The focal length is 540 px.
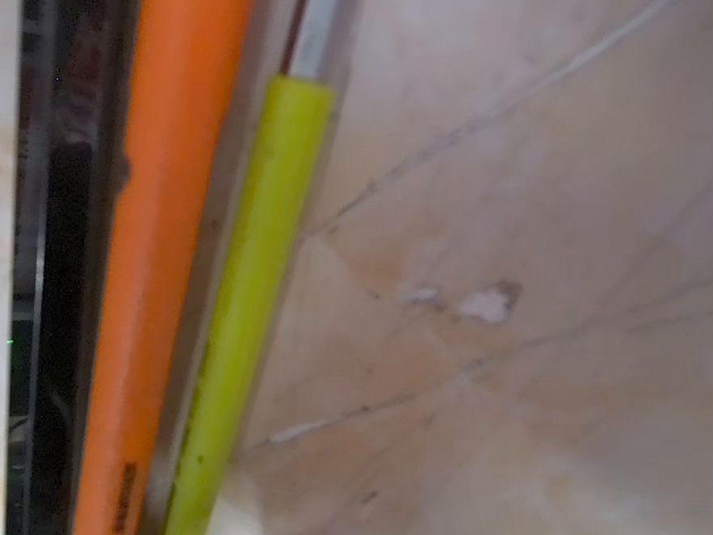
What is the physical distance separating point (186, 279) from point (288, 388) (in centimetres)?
2.5

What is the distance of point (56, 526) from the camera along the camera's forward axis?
74mm

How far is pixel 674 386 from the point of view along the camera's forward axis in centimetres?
9.0

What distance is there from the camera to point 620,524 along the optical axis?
98 mm

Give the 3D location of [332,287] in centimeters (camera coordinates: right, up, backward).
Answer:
(-0.4, -0.3, -7.7)

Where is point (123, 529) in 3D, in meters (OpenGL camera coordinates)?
(-0.034, -0.037, -0.073)

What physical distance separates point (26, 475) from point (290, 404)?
0.136 feet

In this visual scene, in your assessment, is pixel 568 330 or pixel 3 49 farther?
pixel 568 330

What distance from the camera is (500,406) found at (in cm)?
8.7

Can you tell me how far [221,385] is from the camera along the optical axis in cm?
7.1

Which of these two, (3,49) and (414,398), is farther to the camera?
(414,398)

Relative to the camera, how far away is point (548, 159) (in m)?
0.076

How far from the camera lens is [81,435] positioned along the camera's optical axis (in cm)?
7.2

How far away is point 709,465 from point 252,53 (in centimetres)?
8.5

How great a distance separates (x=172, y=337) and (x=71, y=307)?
0.014 meters

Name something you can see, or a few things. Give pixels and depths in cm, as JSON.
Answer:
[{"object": "orange key", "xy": [174, 175], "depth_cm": 5.9}, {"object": "green key", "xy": [245, 311], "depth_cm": 6.8}, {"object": "black key", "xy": [65, 259], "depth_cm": 6.2}]

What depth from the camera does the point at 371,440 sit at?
0.284ft
